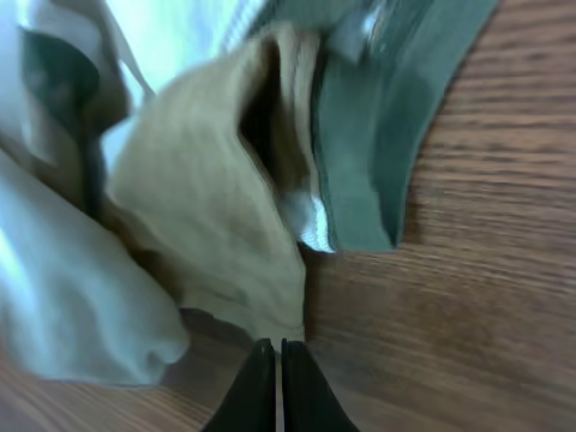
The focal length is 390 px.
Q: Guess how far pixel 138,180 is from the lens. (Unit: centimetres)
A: about 12.7 cm
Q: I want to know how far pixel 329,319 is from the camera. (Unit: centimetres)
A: about 13.6 cm
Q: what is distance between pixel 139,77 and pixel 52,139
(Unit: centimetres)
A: about 4.2 cm
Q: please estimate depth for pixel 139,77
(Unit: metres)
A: about 0.131 m
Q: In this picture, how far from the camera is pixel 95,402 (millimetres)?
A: about 282 mm
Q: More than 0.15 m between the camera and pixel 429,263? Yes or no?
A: no
